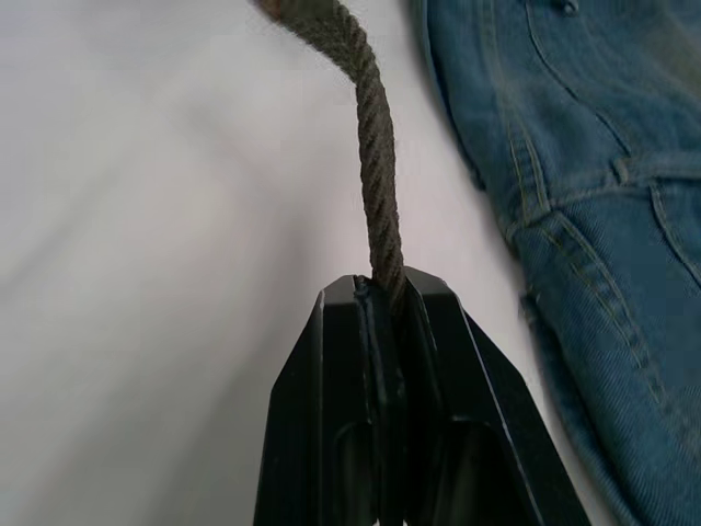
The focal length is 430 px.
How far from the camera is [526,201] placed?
0.629ft

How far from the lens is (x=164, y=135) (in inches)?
8.15

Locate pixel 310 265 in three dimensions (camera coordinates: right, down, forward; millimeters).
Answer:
(-15, 4, 179)

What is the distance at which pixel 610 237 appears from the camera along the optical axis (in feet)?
0.591

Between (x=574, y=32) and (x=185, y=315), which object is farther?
(x=574, y=32)

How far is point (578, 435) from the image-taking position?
158 millimetres

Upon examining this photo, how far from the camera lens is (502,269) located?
0.197 meters

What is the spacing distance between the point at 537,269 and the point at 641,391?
5.9cm

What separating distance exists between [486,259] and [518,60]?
0.483ft

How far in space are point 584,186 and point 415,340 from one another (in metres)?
0.161

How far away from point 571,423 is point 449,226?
9.7 centimetres

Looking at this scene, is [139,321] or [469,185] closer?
[139,321]

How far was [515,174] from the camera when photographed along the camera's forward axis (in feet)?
0.666

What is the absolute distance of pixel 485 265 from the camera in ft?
0.645

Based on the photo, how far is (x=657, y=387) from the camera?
15.3 cm

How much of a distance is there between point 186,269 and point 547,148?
0.176 meters

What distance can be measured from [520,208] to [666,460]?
0.354ft

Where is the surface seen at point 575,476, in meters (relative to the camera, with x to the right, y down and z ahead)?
(0.083, 0.080, 0.153)

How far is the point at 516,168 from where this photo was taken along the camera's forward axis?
0.672 feet

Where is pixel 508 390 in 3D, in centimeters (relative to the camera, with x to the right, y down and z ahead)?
(2.3, 1.9, 6.1)

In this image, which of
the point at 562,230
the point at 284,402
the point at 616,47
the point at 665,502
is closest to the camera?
the point at 284,402

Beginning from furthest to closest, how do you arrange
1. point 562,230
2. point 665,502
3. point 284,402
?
1. point 562,230
2. point 665,502
3. point 284,402

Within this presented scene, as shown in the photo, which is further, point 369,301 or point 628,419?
point 628,419
